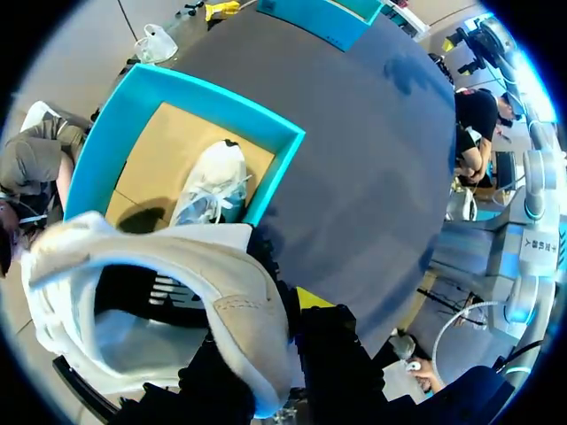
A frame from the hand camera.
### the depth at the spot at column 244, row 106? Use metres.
0.205 metres

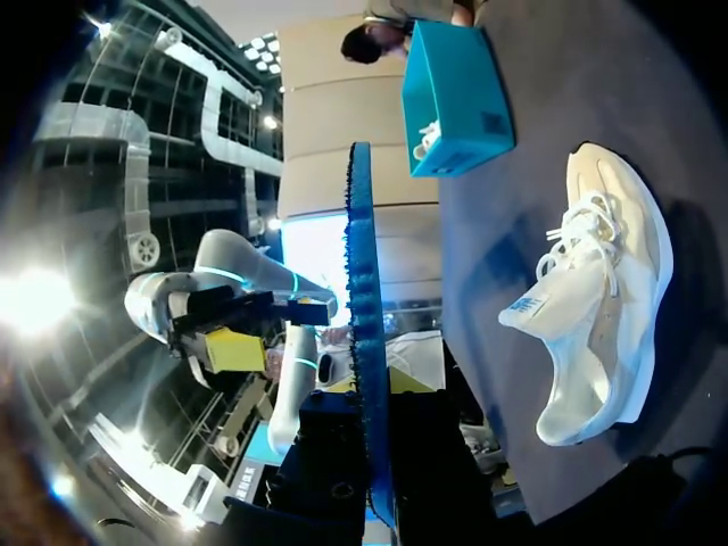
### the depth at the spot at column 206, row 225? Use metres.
4.637 metres

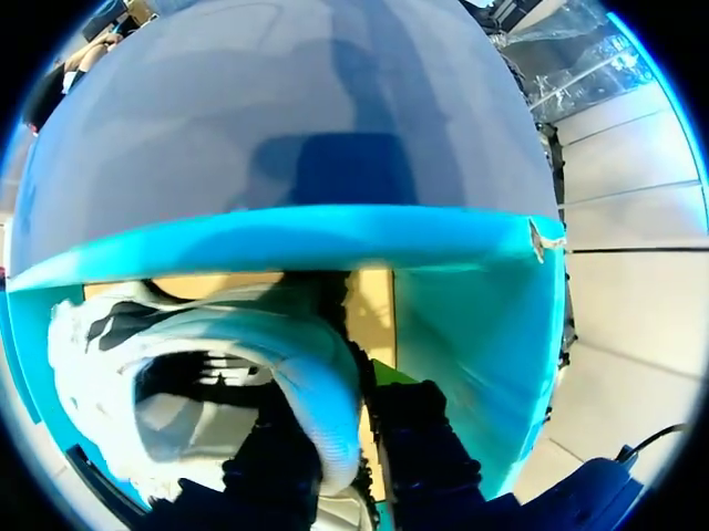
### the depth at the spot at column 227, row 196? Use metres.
0.164 metres

